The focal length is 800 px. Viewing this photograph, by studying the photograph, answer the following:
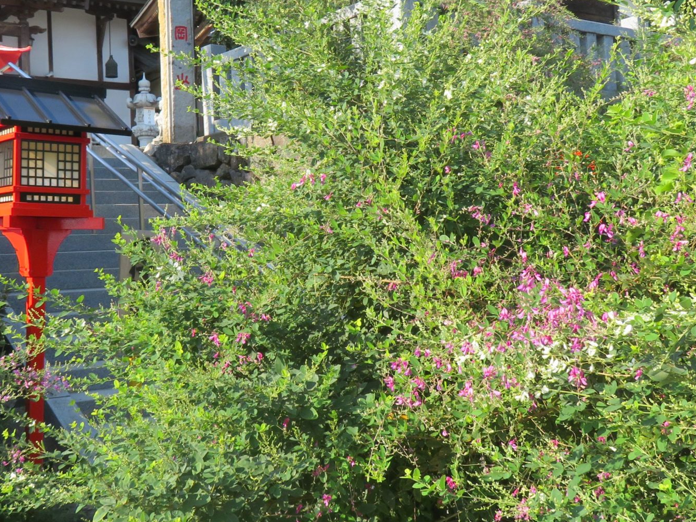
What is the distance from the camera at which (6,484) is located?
2.66 m

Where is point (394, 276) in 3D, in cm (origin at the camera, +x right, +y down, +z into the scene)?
(13, 4, 231)

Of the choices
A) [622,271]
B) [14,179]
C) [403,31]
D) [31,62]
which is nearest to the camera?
[622,271]

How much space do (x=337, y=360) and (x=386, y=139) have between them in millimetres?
739

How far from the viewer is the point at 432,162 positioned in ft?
8.14

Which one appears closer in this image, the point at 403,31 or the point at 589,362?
the point at 589,362

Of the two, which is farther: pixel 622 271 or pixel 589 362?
pixel 622 271

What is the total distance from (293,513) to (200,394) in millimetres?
405

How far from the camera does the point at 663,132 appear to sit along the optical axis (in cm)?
177

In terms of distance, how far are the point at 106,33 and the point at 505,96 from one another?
44.7 ft

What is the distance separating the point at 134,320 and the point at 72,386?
44.7 inches

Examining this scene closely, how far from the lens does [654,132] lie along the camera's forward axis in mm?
1792

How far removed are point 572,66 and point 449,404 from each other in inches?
58.5

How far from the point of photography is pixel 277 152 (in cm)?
285

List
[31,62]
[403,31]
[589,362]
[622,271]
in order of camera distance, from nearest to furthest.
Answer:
[589,362] → [622,271] → [403,31] → [31,62]

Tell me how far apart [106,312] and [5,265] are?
10.3 ft

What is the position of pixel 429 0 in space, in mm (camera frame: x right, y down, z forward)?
(301, -970, 2936)

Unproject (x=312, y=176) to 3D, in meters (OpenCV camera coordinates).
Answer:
(-0.12, -0.27, 2.54)

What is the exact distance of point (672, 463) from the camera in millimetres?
1761

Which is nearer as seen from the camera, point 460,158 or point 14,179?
point 460,158

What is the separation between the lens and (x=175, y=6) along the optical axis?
866 centimetres

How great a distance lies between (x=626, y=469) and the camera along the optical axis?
5.98ft

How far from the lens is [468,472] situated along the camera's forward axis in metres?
2.17
